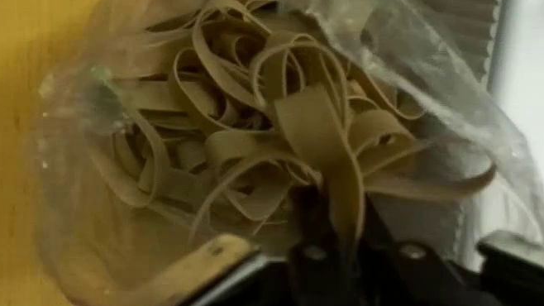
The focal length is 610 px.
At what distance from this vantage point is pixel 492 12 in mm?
222

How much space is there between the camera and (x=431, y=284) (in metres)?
0.114

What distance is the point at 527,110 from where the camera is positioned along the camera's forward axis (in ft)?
0.757

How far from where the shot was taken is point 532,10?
8.66 inches

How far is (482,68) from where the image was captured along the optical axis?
227 millimetres

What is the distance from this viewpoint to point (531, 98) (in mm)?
230

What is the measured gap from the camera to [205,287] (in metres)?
0.111

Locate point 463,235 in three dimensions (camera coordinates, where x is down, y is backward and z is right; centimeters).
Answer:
(3.1, -23.4, 7.2)

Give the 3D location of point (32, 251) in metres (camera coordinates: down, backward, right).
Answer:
(0.066, -0.396, -0.161)

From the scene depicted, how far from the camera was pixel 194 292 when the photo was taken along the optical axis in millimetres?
110

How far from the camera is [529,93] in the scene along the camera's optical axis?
0.229 m

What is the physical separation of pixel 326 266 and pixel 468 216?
12.7 cm

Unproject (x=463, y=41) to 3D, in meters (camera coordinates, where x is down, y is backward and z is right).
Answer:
(-0.042, -0.238, 0.072)
